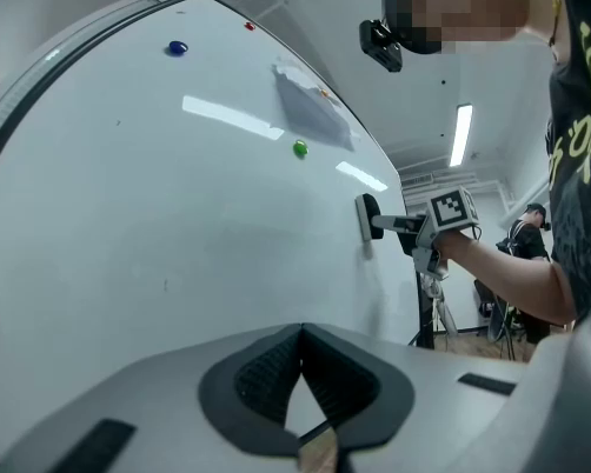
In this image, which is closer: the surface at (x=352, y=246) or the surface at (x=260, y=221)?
the surface at (x=260, y=221)
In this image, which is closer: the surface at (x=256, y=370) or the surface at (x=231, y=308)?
the surface at (x=256, y=370)
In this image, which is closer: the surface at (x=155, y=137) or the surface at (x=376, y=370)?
the surface at (x=376, y=370)
